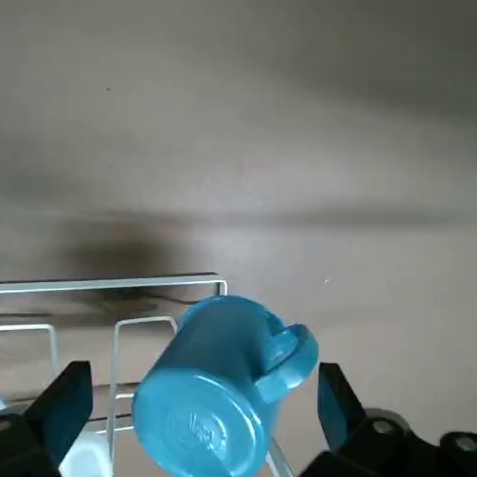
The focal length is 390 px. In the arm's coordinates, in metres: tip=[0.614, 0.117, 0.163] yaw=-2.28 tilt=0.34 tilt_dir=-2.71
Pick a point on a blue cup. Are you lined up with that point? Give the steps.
Blue cup: at (217, 398)
Spot straight below the gripper: (199, 352)
Offset right in the image ≈ 0.004 m
Offset up in the image ≈ -0.015 m
Image right, in the arm's axes = (cos(yaw), sin(yaw)) = (cos(-2.28), sin(-2.28)) = (-0.651, -0.759)
Image up, in the arm's axes = (-sin(yaw), cos(yaw)) = (0.759, -0.651)
Move = offset right · image right + offset up · image up = 0.004 · (-0.651, -0.759) + (-0.015) · (0.759, -0.651) = (-0.014, 0.007) m
Goal = tip + move = (0.614, 0.117) + (-0.014, 0.007) = (0.600, 0.124) m
Distance to move = √((-0.014)² + 0.007²) = 0.016 m
Lined up (within 0.02 m)? 0.016 < 0.02, so yes
